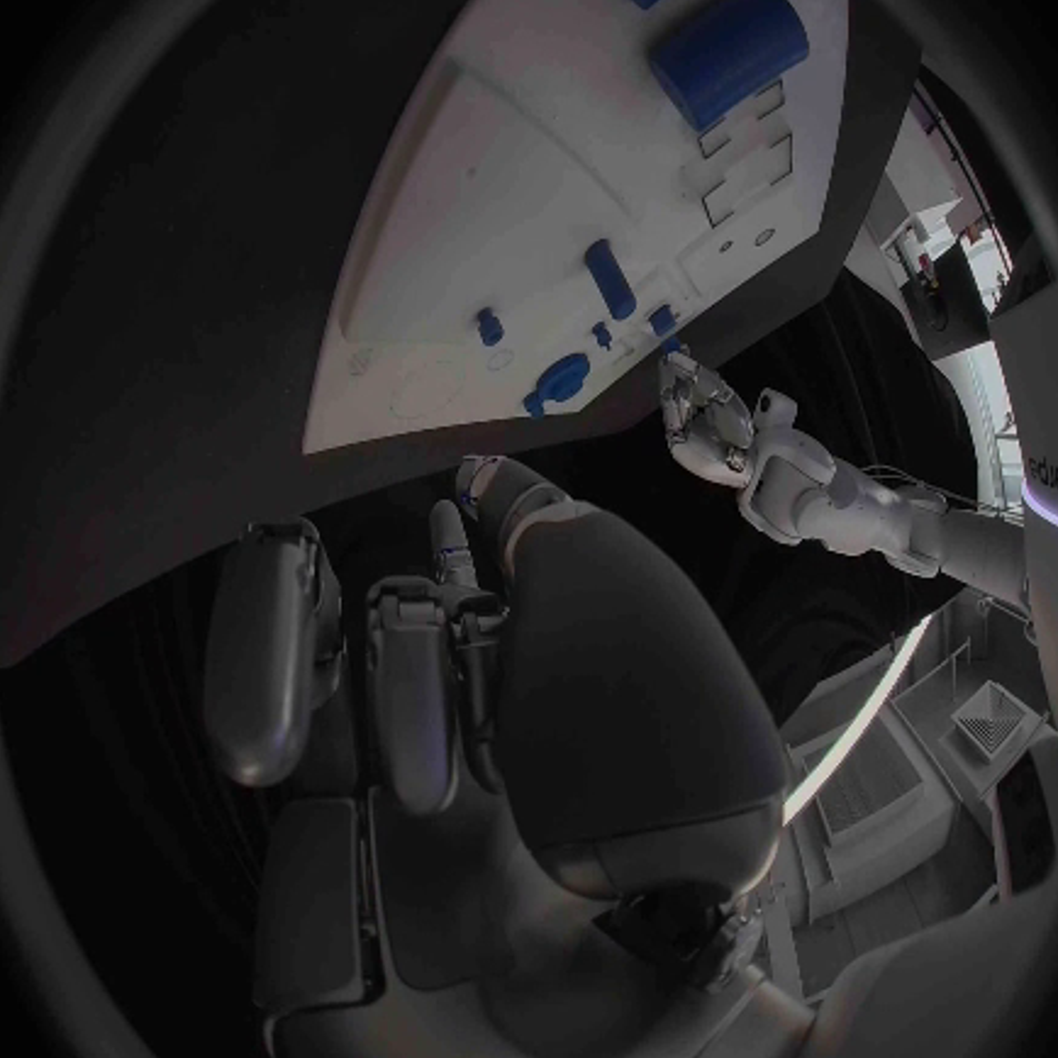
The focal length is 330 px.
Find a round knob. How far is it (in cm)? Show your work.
Location: (559, 376)
Endpoints: (530, 413), (587, 356)
Size in the image = sqrt((587 - 530)^2 + (413 - 356)^2) = 81 px
Real size: about 7.7 cm
Depth = focal length * real size / size in the image = 330 * 7.7 / 81 = 31.4 cm
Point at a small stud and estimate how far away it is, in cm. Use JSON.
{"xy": [488, 327], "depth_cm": 16.0}
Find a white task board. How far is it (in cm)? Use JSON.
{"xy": [571, 191], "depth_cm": 11.1}
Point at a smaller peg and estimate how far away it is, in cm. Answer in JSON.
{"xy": [610, 274], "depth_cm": 15.1}
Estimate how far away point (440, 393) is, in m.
0.238
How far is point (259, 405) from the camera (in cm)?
13.8
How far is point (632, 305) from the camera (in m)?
0.154
